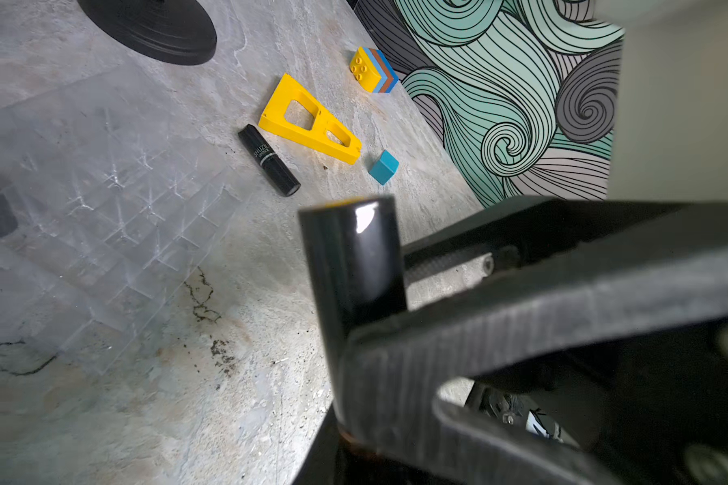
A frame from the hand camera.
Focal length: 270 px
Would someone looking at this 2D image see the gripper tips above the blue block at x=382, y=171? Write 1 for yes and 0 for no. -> 0
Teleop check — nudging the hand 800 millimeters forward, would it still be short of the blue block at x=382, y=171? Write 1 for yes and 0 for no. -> 0
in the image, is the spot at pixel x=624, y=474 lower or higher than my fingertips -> lower
